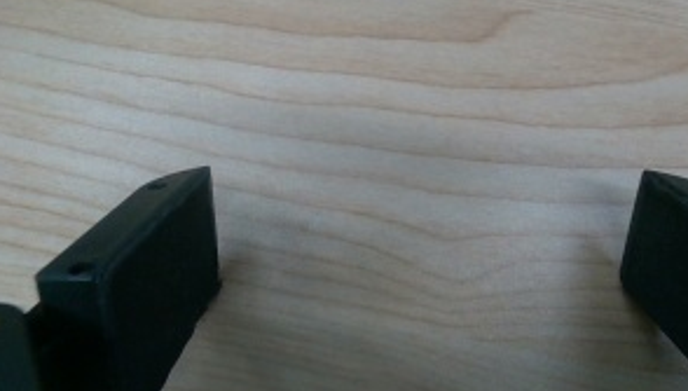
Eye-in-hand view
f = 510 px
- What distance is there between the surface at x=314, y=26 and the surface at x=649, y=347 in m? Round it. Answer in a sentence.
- That's roughly 0.10 metres.
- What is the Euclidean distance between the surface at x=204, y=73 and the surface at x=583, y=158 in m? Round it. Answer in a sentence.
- My estimate is 0.09 metres.
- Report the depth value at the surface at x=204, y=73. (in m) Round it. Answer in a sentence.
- It's about 0.13 metres away.
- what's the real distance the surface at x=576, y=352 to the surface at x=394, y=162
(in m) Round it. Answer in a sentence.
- That's roughly 0.05 metres.
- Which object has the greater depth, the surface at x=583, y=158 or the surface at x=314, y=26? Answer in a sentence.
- The farther one is the surface at x=314, y=26.
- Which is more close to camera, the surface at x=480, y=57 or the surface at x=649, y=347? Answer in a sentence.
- The nearer one is the surface at x=649, y=347.
